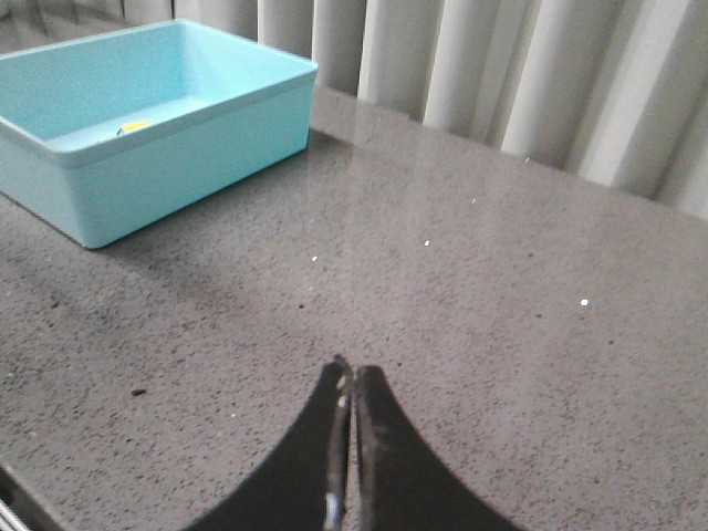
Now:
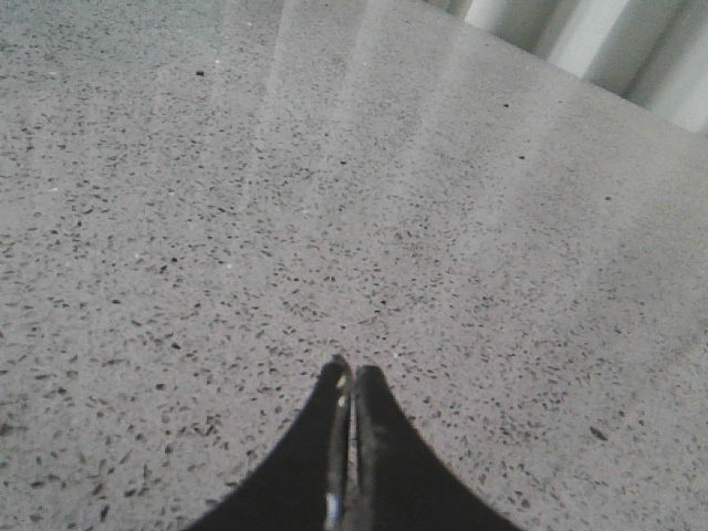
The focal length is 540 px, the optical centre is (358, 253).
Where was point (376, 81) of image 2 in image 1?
[423, 262]
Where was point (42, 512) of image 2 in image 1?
out of view
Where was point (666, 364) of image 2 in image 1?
[636, 502]
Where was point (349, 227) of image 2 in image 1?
hidden
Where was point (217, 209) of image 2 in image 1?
hidden
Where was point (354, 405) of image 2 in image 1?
on the gripper
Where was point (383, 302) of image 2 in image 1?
hidden
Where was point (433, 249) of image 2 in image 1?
[464, 430]
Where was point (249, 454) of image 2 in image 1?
out of view
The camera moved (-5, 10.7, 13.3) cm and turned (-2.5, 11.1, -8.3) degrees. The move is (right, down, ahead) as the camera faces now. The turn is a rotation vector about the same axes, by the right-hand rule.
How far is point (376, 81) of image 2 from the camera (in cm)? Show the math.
Match in image 1: (423, 262)
Lens distortion: small
Without the rotation = (423, 262) rotated by (2.5, -11.1, 8.3) degrees = (318, 240)
Parallax in y = 240 − 81 = 159 px
Pixels from centre = 240 − 253 = -13 px
Depth = (focal length × move down − pixels from centre × move ahead) / parallax = (540 × 10.7 − (-13) × 13.3) / 159 = (5778 − (-172.9)) / 159 = 5950.9 / 159 = 37.4 cm
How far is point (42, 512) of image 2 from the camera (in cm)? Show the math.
Match in image 1: out of view, so can't triangulate
Depth ≈ 11.6 cm
